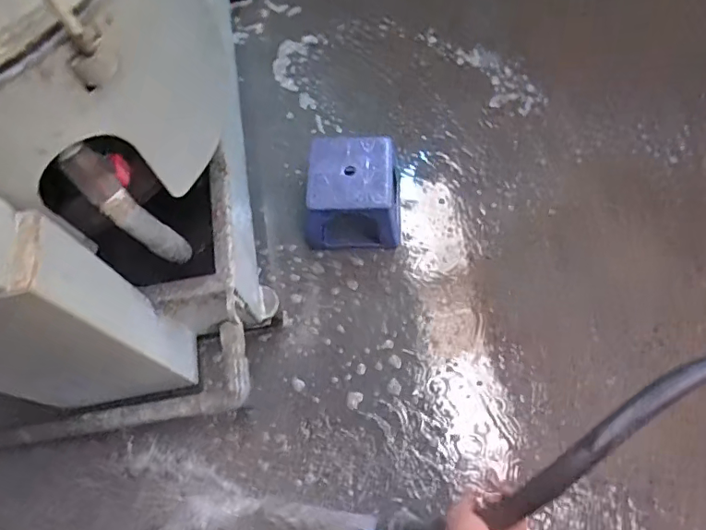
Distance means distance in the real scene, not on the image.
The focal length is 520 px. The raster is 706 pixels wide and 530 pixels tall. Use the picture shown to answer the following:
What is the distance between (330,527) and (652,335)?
0.933 meters

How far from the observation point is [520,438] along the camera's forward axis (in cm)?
123.8

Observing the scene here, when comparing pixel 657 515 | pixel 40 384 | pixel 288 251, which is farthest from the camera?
pixel 288 251

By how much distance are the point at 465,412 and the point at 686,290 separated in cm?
66.9

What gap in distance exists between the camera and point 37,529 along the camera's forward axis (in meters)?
1.203

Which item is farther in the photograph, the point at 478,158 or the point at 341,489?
the point at 478,158

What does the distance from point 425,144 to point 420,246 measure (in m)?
0.334

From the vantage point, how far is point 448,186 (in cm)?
149.5

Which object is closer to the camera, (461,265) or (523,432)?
(523,432)

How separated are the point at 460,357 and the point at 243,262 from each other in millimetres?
594

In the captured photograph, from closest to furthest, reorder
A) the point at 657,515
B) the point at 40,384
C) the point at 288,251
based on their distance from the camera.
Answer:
the point at 40,384
the point at 657,515
the point at 288,251

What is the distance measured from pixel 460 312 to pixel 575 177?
0.523 metres

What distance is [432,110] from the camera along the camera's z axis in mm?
1580

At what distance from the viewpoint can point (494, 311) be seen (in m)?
1.359

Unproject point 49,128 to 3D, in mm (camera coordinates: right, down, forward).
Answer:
(-397, -178, 680)

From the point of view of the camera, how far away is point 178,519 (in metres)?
1.174

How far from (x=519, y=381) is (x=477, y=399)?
4.47 inches

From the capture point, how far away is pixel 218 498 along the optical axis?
1.195 m

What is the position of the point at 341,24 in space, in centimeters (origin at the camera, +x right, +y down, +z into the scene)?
(-3.6, -77.1, 166.7)

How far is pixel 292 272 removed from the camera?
4.662 ft

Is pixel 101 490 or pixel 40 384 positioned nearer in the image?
pixel 40 384

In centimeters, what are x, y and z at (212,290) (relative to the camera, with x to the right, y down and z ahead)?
(-28.7, 5.2, 106.5)

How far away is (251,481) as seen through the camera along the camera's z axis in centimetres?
121.4
